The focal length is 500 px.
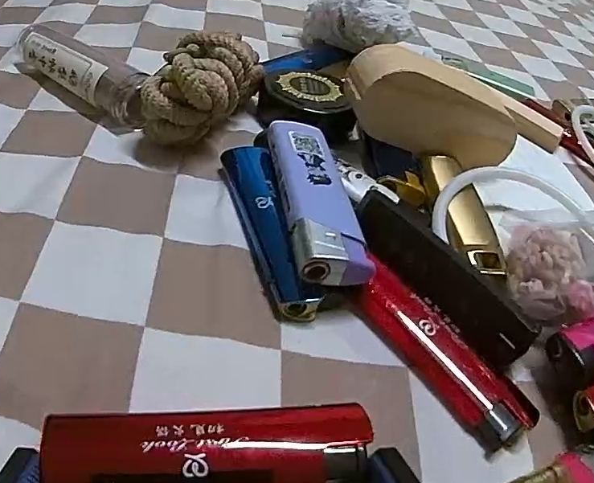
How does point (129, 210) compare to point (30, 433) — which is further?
point (129, 210)

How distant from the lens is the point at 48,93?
21.7cm

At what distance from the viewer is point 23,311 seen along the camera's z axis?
0.127m

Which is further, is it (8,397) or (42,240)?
(42,240)

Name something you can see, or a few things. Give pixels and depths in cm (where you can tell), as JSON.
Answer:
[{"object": "knotted rope", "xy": [199, 94]}, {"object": "long red lighter", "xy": [207, 453], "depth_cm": 9.8}]

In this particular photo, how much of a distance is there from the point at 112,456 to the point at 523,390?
12.3 centimetres

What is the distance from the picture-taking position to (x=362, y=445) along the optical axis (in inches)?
4.24

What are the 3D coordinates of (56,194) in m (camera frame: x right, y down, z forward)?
(-0.086, -0.019, 0.165)

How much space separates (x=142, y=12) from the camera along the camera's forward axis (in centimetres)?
30.1

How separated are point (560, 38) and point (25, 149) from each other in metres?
0.457

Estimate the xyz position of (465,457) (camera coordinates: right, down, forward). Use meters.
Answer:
(0.049, 0.056, 0.122)

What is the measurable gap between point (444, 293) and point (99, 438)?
110 millimetres

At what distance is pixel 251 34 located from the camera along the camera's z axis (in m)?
0.298

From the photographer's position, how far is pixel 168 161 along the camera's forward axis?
0.624 feet

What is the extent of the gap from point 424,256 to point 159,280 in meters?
0.084

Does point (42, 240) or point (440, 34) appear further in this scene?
point (440, 34)

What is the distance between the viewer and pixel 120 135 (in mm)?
199

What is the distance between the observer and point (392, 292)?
15.1cm
